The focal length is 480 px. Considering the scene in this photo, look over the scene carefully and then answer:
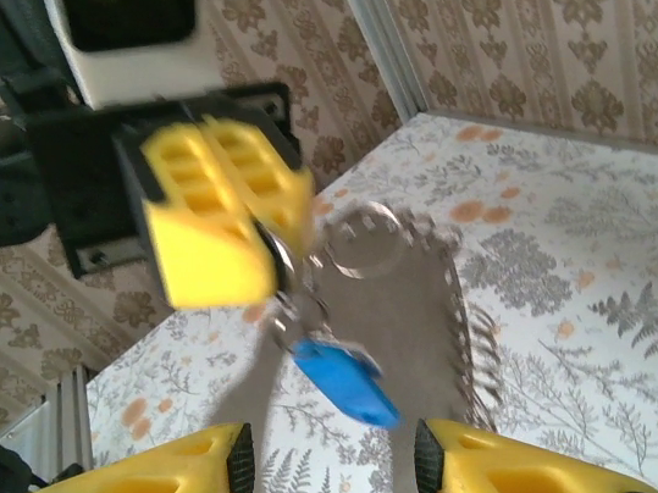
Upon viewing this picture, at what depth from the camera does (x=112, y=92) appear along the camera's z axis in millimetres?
169

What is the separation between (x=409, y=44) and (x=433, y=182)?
284 mm

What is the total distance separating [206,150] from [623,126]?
0.578m

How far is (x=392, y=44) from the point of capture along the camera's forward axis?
813mm

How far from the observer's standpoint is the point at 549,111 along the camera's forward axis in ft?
2.123

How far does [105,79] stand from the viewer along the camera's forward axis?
166 mm

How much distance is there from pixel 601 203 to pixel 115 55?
486mm

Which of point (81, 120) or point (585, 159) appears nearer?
point (81, 120)

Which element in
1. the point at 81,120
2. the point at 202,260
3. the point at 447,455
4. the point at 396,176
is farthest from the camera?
the point at 396,176

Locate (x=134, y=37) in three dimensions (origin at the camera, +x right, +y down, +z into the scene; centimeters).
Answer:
(-6.4, -6.9, 15.9)

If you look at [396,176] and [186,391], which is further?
[396,176]

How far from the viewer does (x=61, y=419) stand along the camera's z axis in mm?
683

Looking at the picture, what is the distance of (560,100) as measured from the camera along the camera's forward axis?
61.9cm

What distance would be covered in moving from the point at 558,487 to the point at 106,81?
0.572 ft

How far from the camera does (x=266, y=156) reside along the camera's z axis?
153 millimetres

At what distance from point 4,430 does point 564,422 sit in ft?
2.640

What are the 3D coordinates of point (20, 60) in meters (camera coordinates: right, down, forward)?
(-0.139, -0.084, 0.215)

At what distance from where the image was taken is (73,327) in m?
0.747

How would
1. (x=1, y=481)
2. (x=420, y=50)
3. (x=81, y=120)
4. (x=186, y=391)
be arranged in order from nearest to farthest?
(x=81, y=120), (x=1, y=481), (x=186, y=391), (x=420, y=50)

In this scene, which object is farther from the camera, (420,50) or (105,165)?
(420,50)

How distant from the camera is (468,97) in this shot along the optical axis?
0.770 meters

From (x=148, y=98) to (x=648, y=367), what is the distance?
38.4 centimetres

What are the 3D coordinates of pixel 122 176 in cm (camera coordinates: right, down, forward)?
(-7.5, -2.6, 17.4)
